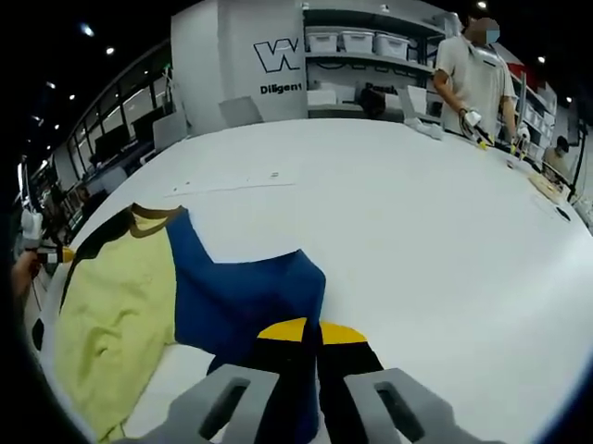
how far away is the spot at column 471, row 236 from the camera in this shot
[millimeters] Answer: I'd estimate 201 millimeters.
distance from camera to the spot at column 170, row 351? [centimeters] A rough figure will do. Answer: Around 12 centimeters.
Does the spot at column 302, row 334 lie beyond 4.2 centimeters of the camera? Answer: Yes
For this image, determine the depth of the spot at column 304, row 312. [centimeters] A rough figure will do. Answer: That's 13 centimeters.
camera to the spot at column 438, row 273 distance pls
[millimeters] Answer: 168 millimeters or so.
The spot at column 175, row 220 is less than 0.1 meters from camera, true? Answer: No
